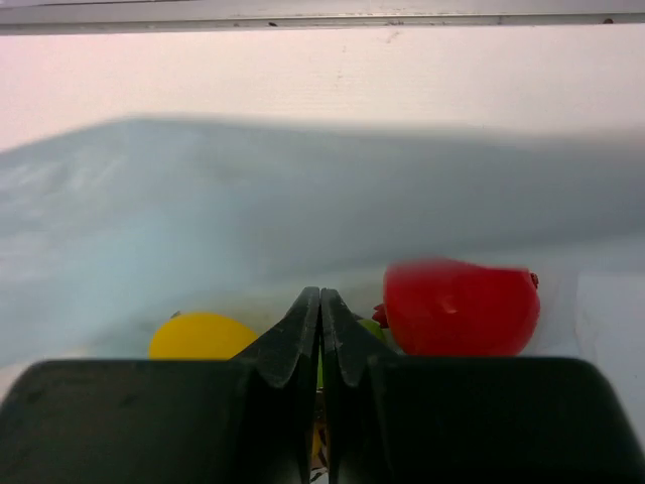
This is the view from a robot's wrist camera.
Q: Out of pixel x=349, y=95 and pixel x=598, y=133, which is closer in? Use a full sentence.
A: Checking pixel x=349, y=95 against pixel x=598, y=133, the one with less depth is pixel x=598, y=133.
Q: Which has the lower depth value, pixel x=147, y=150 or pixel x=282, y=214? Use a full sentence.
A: Comparing pixel x=147, y=150 and pixel x=282, y=214, the smaller distance from the camera belongs to pixel x=282, y=214.
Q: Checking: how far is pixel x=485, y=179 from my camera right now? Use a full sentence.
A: The camera sees pixel x=485, y=179 at a depth of 25.4 cm.
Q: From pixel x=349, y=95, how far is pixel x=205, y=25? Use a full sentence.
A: The estimated distance from pixel x=205, y=25 to pixel x=349, y=95 is 15.3 cm.
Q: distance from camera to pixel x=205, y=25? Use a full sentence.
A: Along the camera's viewing axis, pixel x=205, y=25 is 34.1 cm out.
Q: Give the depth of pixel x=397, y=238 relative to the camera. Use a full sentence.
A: Relative to the camera, pixel x=397, y=238 sits at a depth of 25.6 cm.
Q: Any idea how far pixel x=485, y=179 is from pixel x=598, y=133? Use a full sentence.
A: The direct distance between pixel x=485, y=179 and pixel x=598, y=133 works out to 7.1 cm.
